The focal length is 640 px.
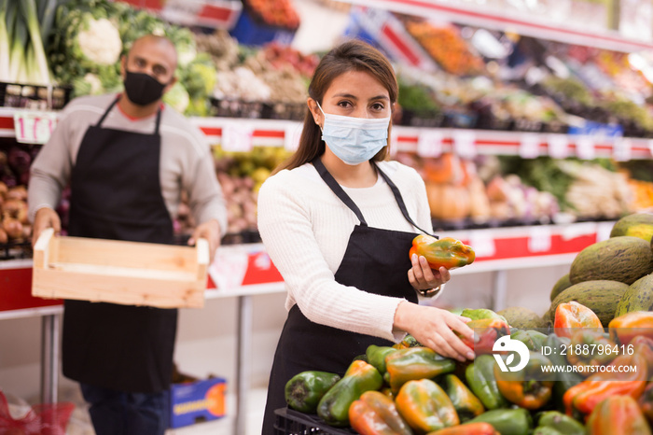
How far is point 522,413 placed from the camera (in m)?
1.10

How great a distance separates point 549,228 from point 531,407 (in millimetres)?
3841

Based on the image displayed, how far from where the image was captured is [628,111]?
578cm

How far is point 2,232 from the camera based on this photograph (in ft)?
9.30

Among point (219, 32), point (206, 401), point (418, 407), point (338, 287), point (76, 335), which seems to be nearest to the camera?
point (418, 407)

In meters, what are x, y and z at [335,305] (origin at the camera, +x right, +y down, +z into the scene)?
(0.02, 0.22, 1.58)

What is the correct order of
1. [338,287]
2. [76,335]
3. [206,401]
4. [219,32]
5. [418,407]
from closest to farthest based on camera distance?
[418,407], [338,287], [76,335], [206,401], [219,32]

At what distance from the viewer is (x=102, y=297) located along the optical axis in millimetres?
2344

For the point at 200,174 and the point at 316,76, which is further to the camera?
the point at 200,174

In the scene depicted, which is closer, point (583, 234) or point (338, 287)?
point (338, 287)

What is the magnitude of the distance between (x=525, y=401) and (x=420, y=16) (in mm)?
5048

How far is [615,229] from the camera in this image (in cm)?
206

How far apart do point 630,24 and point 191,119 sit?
5388mm

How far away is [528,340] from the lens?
1275 millimetres

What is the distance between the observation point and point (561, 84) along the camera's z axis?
586cm

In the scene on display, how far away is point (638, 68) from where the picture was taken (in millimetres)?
6848

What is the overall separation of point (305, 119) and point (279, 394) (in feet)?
2.74

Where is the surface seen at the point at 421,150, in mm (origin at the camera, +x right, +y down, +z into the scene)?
(625, -440, 4219)

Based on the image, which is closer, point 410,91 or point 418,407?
point 418,407

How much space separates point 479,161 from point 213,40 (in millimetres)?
2388

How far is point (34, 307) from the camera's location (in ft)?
9.38

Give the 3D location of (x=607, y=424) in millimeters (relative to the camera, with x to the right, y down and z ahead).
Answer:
(436, 320, 991)

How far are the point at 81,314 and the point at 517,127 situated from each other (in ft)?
11.0
